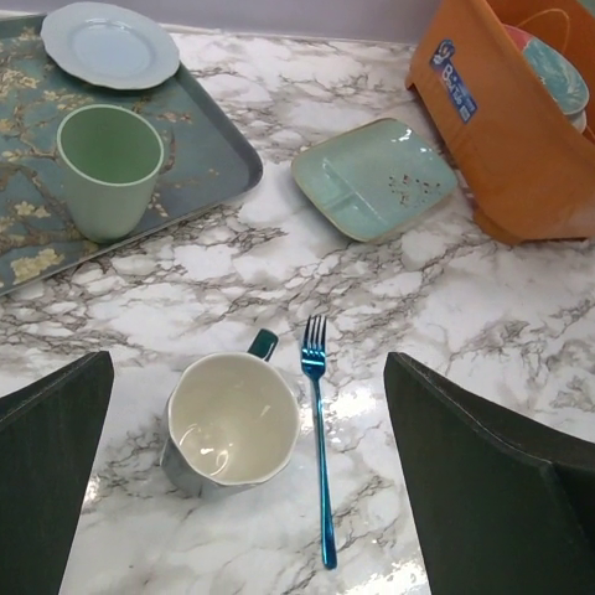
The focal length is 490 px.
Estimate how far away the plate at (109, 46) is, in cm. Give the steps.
True size: about 15.1 cm
Edges: (41, 29), (179, 63)
Size in pixels = sqrt((179 - 41)^2 + (63 - 29)^2) = 142 px
Depth = focal length * true size / size in pixels = 490 * 15.1 / 142 = 52.1 cm
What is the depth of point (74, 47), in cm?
53.6
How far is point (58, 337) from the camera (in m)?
0.399
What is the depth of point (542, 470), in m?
0.065
